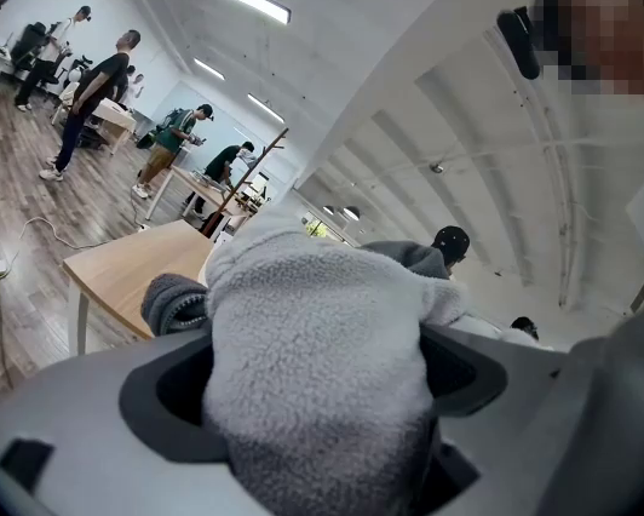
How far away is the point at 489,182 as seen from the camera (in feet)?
7.64

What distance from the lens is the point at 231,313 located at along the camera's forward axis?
2.84 inches

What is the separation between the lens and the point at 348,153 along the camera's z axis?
4654 millimetres

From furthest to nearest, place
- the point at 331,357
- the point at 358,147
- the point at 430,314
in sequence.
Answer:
the point at 358,147 > the point at 430,314 > the point at 331,357

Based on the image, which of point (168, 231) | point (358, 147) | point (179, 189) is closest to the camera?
point (168, 231)

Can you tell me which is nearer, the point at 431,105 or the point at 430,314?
the point at 430,314

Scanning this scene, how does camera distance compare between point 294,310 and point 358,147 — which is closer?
point 294,310

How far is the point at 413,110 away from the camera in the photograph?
7.380 feet

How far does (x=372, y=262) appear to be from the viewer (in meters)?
0.08

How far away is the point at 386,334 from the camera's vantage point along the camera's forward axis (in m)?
0.07

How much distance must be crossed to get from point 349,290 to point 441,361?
0.05 metres

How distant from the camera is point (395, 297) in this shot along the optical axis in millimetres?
83

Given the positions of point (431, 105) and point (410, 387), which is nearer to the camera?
point (410, 387)

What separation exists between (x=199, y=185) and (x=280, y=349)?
2.53 meters

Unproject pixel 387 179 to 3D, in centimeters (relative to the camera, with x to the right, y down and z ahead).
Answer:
(183.0, -214.0, 458.3)

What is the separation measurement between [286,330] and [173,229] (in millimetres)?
1050

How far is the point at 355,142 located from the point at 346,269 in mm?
5049

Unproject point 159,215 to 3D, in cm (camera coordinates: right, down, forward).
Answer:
(-237.2, -57.3, 209.0)

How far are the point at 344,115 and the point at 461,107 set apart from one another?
1.85m

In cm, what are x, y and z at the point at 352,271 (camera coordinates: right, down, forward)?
(1.3, 0.6, 7.9)

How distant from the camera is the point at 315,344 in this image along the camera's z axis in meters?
0.07

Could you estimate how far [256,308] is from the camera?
7.0 centimetres

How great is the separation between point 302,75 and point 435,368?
4.94 metres
